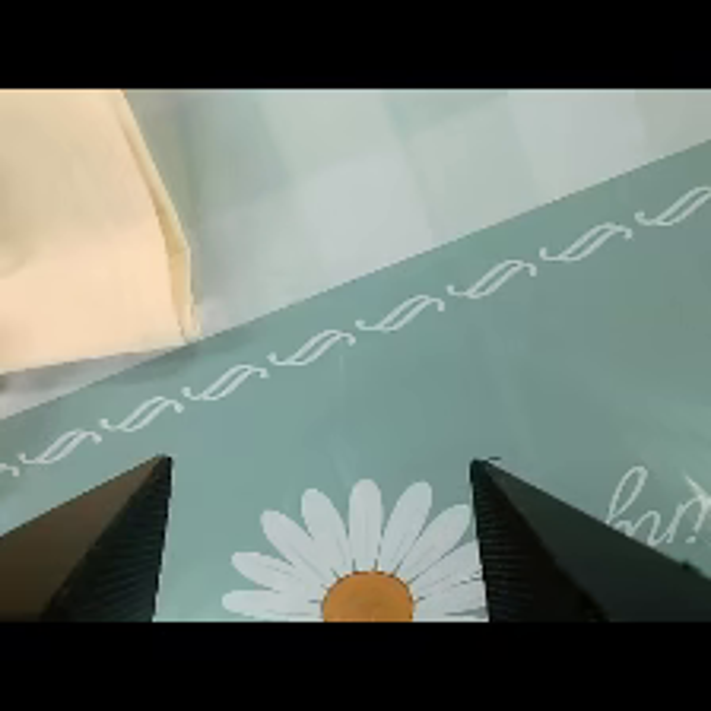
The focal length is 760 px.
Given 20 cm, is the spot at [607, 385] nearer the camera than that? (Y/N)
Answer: N
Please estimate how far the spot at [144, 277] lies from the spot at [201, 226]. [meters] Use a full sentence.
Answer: The 3D distance between the spot at [144, 277] and the spot at [201, 226] comes to 0.028 m.
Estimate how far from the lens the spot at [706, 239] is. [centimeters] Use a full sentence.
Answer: Along the camera's viewing axis, the spot at [706, 239] is 26.9 cm out.
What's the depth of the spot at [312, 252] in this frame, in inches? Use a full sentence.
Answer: The distance from the camera to the spot at [312, 252] is 10.6 in.
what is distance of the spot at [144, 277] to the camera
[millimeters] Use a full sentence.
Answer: The z-distance from the camera to the spot at [144, 277] is 271 mm.
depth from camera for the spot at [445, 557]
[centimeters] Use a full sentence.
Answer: In camera coordinates, the spot at [445, 557] has a depth of 30.6 cm.
